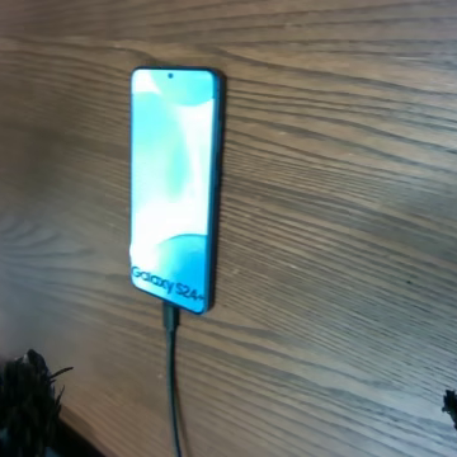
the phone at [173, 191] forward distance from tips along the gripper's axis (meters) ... 0.182
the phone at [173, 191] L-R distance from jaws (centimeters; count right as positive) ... -6.0
